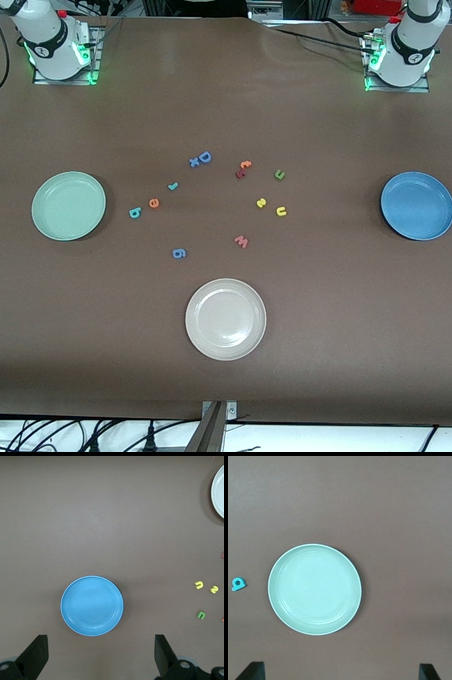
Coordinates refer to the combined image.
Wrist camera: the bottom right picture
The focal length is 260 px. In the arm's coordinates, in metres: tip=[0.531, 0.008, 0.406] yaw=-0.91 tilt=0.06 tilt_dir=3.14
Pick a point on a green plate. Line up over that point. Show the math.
Green plate: at (315, 589)
Spot straight below the gripper: (361, 571)
Error right in the picture ~ -0.101 m
Error up in the picture ~ -0.037 m
Picture right, in the arm's axes = (cos(yaw), sin(yaw)) = (cos(-0.91), sin(-0.91)) = (0.614, -0.790)
Picture up, in the arm's axes = (-sin(yaw), cos(yaw)) = (0.790, 0.614)
Move = error right * picture right + error up * picture up = -0.101 * (0.614, -0.790) + (-0.037) * (0.790, 0.614) = (-0.091, 0.057) m
Goal = tip + move = (0.531, 0.008) + (-0.091, 0.057) = (0.440, 0.065) m
Distance to move = sqrt((-0.091)**2 + 0.057**2) = 0.107 m
Lined up before the move (within 0.02 m)? 0.107 >= 0.02, so no
